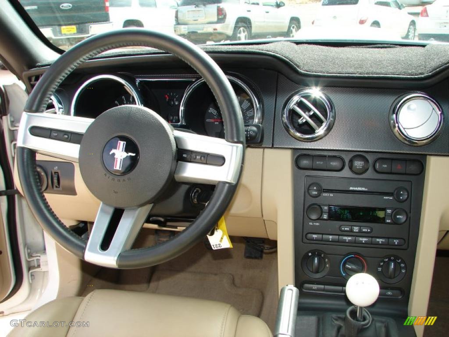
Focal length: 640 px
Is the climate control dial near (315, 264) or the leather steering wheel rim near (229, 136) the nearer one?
That's the leather steering wheel rim.

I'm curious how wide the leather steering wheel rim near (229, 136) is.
Just about 37.7 cm.

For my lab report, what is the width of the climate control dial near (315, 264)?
Close to 5.6 cm.

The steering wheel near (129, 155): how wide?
Around 37.7 cm across.

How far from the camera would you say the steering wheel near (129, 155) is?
About 102.0 cm from the camera.

